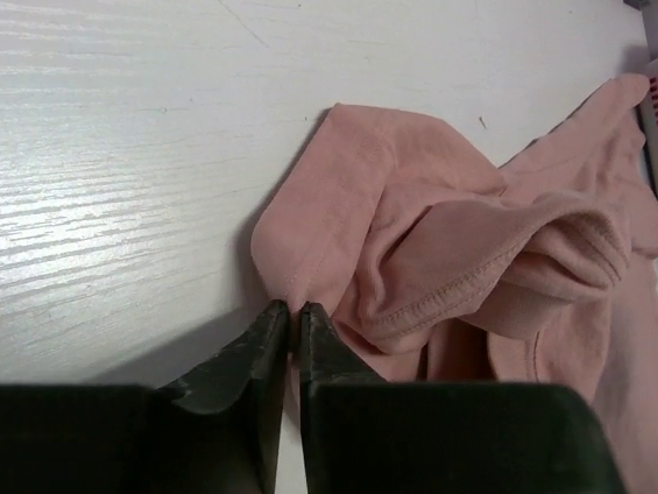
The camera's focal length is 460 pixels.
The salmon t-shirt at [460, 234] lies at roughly 165 mm from the camera.
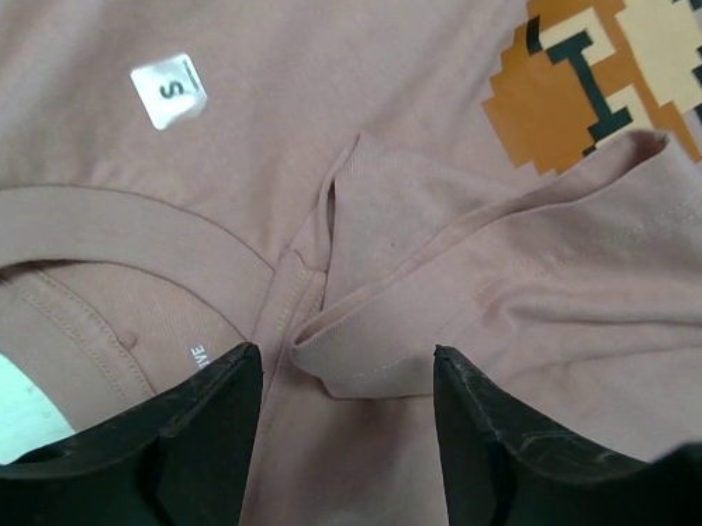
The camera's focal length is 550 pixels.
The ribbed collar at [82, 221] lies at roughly 173 mm from the camera.
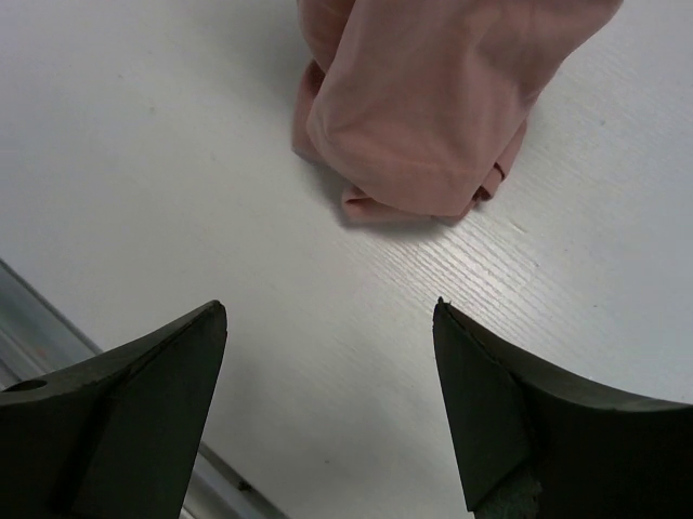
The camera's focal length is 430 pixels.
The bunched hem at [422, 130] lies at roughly 204 mm from the camera.
